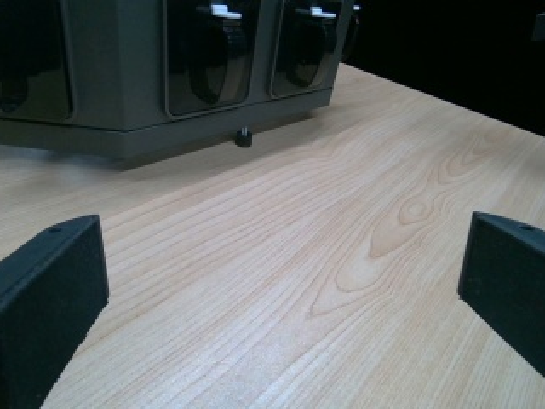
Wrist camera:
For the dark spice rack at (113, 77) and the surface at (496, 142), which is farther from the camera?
The farther one is the surface at (496, 142).
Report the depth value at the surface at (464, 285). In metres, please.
0.101 metres from the camera.
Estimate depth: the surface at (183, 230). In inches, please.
Its depth is about 8.9 inches.
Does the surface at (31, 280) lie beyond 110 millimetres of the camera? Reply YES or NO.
NO.
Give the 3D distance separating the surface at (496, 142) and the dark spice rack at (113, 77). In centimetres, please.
I get 44.9 centimetres.
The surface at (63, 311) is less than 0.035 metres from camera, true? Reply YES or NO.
NO.
